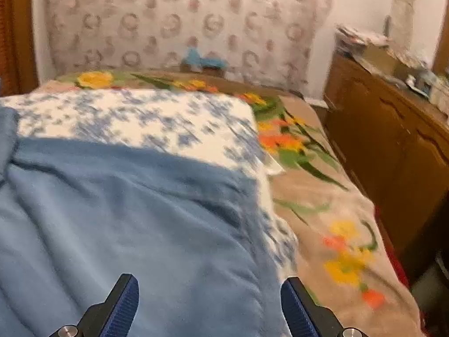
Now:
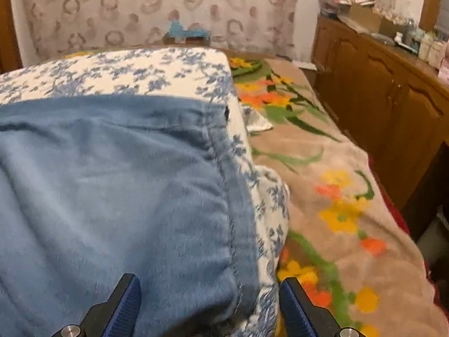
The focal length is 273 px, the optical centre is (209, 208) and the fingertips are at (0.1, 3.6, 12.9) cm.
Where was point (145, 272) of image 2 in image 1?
out of view
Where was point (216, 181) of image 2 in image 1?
[250, 267]
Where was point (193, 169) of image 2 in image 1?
[229, 253]
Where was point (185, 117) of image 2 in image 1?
[218, 190]
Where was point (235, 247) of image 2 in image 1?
[266, 332]
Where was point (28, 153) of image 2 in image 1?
[58, 206]
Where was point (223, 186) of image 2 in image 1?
[256, 272]
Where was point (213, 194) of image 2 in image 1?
[248, 281]
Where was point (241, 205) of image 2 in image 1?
[273, 293]
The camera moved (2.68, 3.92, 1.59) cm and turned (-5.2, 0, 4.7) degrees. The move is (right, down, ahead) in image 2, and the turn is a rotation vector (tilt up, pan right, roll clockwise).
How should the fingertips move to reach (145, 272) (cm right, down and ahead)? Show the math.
In image 1: out of view, so can't triangulate
Depth by eye ≈ 13.4 cm
Right of the camera ≈ -3.3 cm
Down from the camera ≈ 3.3 cm
From the fingertips = (right, down, depth) - fingertips = (-3.3, 3.3, 13.4) - (0.1, 3.6, 12.9) = (-3.4, -0.3, 0.5) cm
Would the fingertips close on that exact spot? maybe
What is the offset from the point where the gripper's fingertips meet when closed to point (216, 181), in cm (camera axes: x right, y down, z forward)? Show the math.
In image 1: (250, 267)
Lens distortion: small
Without the rotation = (250, 267) rotated by (5.2, 0, -4.7) degrees = (253, 238)
Parallax in y = 238 - 181 = 57 px
Pixels from centre = 238 - 208 = 30 px
Depth = (focal length * move down - pixels from centre * move ahead) / parallax = (273 * 3.92 - 30 * 1.59) / 57 = (1070.16 - 47.7) / 57 = 1022.46 / 57 = 17.9 cm
Right of the camera = (x - centre x) * depth / focal length = (216 - 209) * 17.9 / 273 = 0.5 cm
Down from the camera = (y - centre y) * depth / focal length = (181 - 208) * 17.9 / 273 = -1.8 cm
From the fingertips = (right, down, depth) - fingertips = (0.5, -1.8, 17.9) - (0.1, 3.6, 12.9) = (0.4, -5.4, 5.0) cm
Would the fingertips close on that exact spot? no
